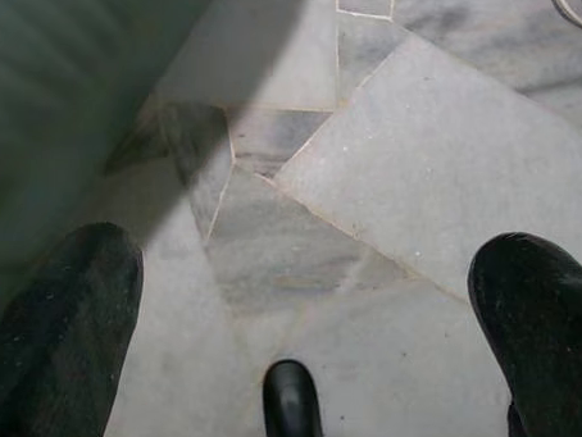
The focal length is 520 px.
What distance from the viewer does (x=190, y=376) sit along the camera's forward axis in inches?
26.47

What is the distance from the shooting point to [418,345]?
0.69m

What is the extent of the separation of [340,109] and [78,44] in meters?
0.42

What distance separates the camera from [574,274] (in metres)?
0.08

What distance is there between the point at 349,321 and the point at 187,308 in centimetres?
21.4

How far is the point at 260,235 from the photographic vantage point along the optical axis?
702 millimetres

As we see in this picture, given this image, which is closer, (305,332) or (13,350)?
(13,350)

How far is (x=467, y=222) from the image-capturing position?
2.335 ft

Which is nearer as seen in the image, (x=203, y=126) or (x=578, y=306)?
(x=578, y=306)

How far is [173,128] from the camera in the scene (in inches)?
28.44

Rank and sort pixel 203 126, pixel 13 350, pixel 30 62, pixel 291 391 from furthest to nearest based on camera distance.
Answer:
1. pixel 203 126
2. pixel 291 391
3. pixel 30 62
4. pixel 13 350

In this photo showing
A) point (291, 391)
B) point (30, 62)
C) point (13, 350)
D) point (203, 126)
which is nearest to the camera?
point (13, 350)

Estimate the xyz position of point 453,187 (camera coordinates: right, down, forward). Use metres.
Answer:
(0.221, -0.042, 0.718)

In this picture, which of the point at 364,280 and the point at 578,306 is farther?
the point at 364,280

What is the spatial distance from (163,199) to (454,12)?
49.4 cm

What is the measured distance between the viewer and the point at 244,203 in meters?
0.71

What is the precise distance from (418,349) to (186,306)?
31.0cm

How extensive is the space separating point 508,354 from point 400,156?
0.65 meters

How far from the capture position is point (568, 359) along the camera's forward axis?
0.239 feet

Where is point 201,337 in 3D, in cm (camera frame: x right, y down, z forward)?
(-11.7, 15.7, 68.0)

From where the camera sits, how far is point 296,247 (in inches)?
27.56

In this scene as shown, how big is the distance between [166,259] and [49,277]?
63.4 cm

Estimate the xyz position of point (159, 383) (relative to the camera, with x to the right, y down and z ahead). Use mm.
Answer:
(-171, 216, 670)
